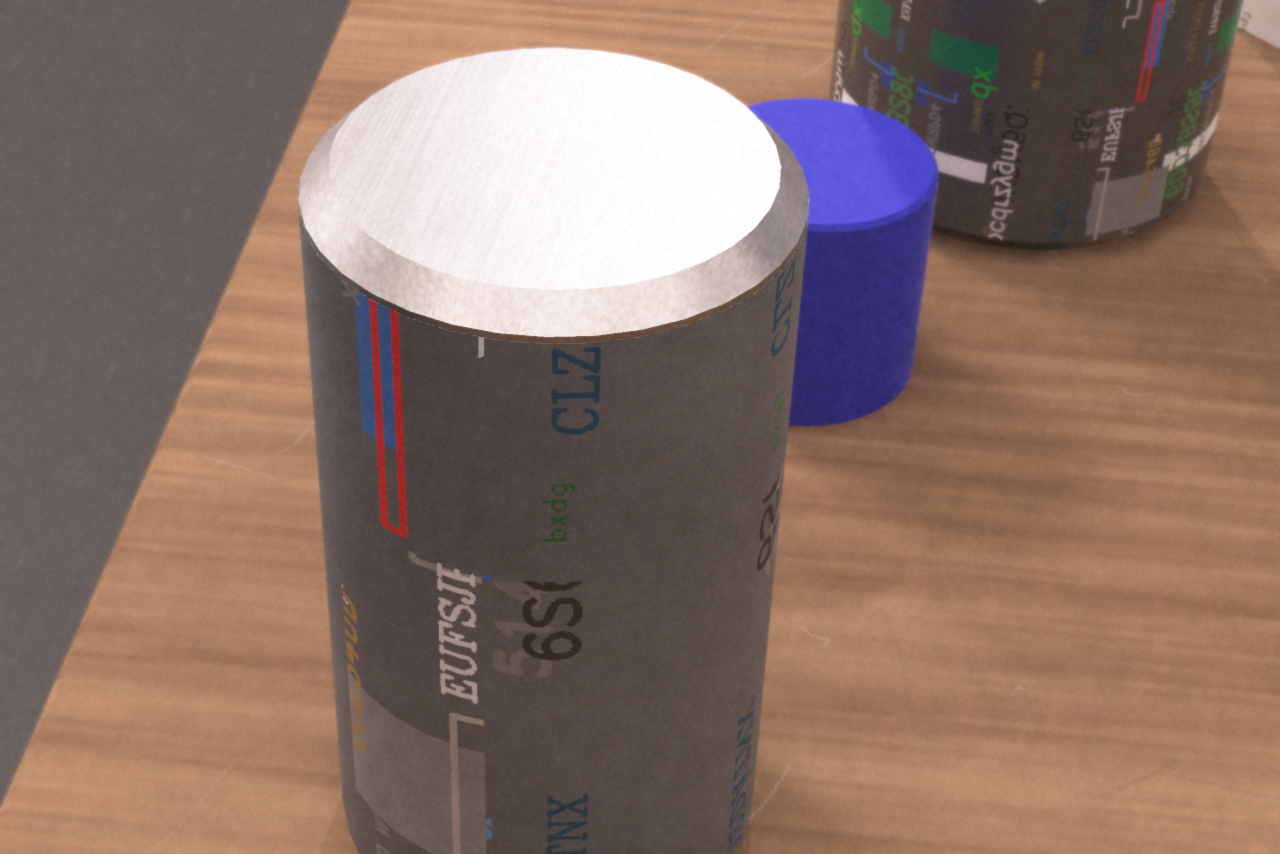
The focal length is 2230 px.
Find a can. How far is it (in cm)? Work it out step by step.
Location: (550, 450)
Opposite edges: (316, 450), (785, 450)
Size in pixels = 785 - 316 = 469 px
Physical size ≈ 6.3 cm
Distance from the camera = focal length · physical size / size in pixels = 2230 · 6.3 / 469 = 30.0 cm
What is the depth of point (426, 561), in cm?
29.1
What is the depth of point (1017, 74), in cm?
46.0
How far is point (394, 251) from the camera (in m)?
0.269
